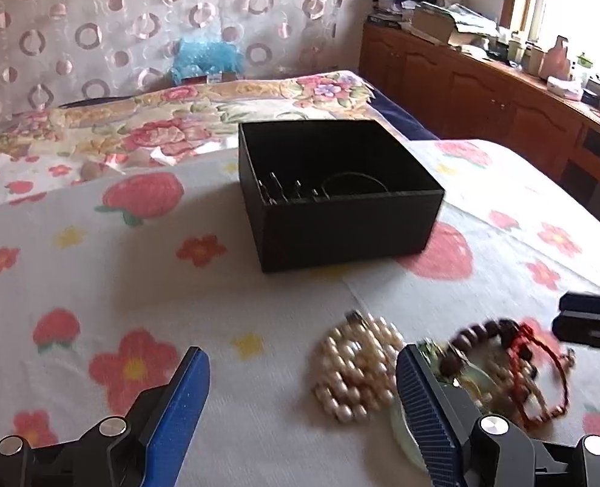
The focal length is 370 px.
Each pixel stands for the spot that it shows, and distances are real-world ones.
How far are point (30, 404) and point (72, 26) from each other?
79.39 inches

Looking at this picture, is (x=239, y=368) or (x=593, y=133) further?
(x=593, y=133)

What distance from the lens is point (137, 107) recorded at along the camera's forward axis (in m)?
1.18

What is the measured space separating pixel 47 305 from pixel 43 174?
800 millimetres

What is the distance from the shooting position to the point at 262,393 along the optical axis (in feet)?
0.60

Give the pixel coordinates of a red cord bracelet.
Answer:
(544,380)

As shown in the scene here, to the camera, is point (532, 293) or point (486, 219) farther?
point (486, 219)

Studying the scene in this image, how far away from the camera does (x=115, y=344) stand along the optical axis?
0.20 m

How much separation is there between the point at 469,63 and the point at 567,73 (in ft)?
1.52

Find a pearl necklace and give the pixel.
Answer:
(357,370)

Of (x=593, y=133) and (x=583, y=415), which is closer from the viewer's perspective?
(x=583, y=415)

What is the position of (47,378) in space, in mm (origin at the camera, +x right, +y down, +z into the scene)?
(-147, 76, 169)

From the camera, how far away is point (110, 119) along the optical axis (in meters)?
1.11

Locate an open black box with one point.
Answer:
[340,191]

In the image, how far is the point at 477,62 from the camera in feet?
4.50

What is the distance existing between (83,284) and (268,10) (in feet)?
6.71

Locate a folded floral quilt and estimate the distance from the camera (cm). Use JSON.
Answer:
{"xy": [196, 113], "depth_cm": 116.3}

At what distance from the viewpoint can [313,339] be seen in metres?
0.21

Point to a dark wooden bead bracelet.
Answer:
[489, 334]

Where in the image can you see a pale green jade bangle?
[404, 438]

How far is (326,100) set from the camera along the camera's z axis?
4.294 feet

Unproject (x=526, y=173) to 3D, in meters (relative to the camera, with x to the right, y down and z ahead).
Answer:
(0.293, -0.094, 0.415)

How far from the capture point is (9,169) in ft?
2.51
